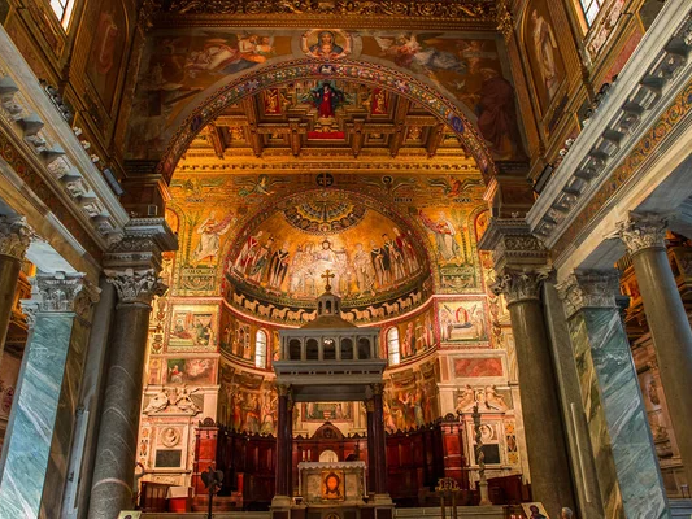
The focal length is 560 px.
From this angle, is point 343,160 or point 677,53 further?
point 343,160

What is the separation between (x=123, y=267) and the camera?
11.0 metres

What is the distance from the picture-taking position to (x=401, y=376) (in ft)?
73.2

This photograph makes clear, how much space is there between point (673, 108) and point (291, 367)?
10612mm

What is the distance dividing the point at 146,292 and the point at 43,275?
1841 mm

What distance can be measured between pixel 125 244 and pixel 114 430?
3.58 metres

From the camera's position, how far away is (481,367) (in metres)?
20.3

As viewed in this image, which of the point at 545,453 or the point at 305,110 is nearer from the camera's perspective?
the point at 545,453

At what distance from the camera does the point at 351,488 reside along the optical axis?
14.0 m

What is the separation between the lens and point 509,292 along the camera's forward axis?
1117 centimetres

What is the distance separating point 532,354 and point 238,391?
13333mm

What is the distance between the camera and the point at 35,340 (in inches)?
380

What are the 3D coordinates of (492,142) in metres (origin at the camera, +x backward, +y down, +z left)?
(-12.63, -2.64, -3.29)

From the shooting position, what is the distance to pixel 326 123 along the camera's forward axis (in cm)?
1991

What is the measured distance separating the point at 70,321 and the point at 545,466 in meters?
8.80

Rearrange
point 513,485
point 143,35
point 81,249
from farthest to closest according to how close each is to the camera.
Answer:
point 513,485 > point 143,35 > point 81,249

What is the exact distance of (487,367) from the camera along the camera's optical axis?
20.3 meters

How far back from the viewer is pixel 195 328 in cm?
2030

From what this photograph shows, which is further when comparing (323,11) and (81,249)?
(323,11)

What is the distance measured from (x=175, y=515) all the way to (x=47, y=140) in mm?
10343

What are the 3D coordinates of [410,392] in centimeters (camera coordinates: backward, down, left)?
(-2189, 520, -253)

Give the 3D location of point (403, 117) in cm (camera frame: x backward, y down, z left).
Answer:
(-1877, -476, -191)

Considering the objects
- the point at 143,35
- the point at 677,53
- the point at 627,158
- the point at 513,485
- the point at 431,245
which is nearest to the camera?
the point at 677,53
